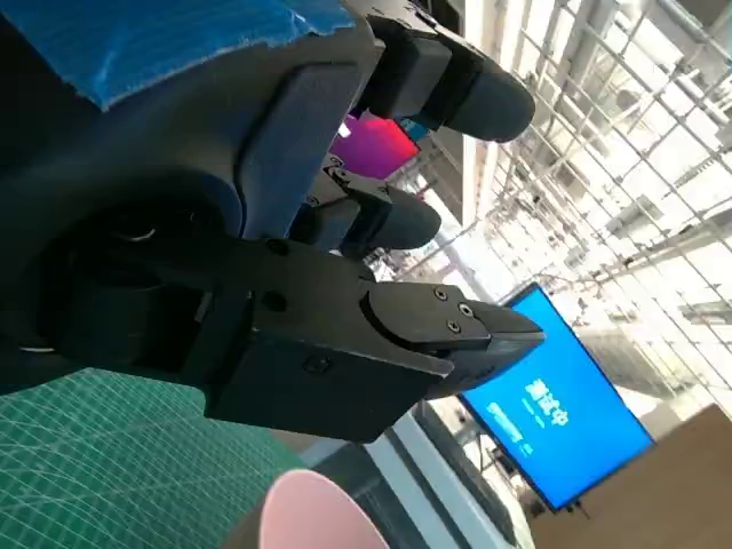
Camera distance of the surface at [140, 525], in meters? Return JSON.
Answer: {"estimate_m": 0.298}
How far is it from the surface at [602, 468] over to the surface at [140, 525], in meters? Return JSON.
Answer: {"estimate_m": 1.204}
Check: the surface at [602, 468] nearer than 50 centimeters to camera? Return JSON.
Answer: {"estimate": false}
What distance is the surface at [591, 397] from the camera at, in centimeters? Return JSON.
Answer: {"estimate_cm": 115.4}
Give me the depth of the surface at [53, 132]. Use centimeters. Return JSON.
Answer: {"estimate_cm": 4.8}
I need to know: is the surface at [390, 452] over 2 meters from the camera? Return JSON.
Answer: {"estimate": false}
